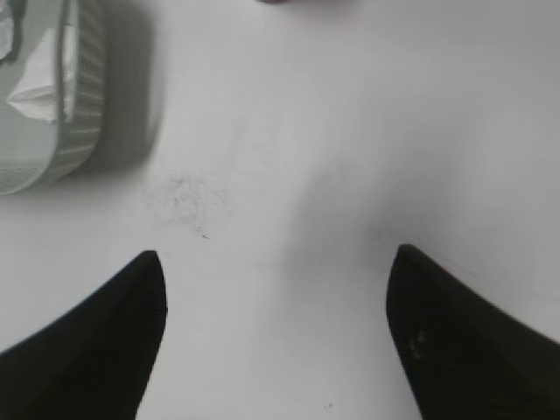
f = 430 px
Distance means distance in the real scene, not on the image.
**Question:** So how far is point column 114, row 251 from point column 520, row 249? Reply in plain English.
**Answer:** They're about 0.291 m apart.

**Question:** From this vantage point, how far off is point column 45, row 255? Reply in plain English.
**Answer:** Close to 0.309 m.

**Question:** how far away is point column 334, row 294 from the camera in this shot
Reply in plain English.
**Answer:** Roughly 0.315 m.

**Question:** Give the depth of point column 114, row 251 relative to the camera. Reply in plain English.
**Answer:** That's 0.309 m.

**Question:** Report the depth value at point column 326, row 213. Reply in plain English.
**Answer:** Depth: 0.306 m.

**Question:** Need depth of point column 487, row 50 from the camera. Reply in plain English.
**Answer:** Looks like 0.290 m.

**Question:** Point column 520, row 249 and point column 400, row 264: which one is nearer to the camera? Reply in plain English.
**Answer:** Should be point column 400, row 264.

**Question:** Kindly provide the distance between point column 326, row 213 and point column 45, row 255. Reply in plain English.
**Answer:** roughly 0.203 m

